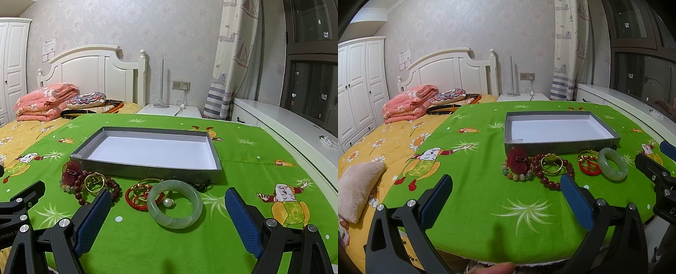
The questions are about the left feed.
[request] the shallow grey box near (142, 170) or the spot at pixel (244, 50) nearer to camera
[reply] It looks like the shallow grey box near (142, 170) is nearer.
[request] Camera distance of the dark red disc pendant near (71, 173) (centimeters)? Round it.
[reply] Around 24 centimeters.
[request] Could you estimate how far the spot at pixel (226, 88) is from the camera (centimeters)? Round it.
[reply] About 98 centimeters.
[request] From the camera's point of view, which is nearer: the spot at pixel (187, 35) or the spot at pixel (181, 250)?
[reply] The spot at pixel (181, 250) is closer to the camera.
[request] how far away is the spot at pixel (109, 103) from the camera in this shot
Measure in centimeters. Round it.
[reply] The camera is 137 centimeters from the spot at pixel (109, 103).
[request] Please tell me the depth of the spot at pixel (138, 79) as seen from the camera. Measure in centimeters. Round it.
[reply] The depth is 149 centimeters.
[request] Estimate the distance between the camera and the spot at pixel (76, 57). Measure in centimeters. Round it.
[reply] Roughly 141 centimeters.
